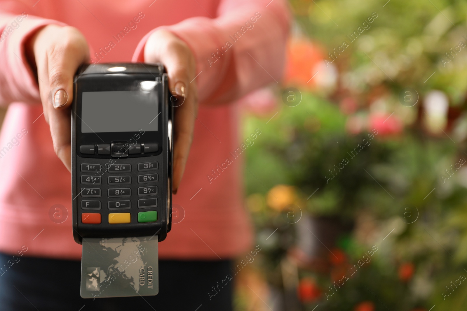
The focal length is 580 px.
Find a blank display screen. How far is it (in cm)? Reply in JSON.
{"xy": [119, 112], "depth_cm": 44.7}
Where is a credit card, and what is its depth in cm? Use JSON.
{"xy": [120, 268], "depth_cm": 43.1}
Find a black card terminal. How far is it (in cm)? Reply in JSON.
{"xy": [122, 151], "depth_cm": 44.7}
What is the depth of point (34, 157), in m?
0.654
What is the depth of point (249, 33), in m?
0.605
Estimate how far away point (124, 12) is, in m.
0.612
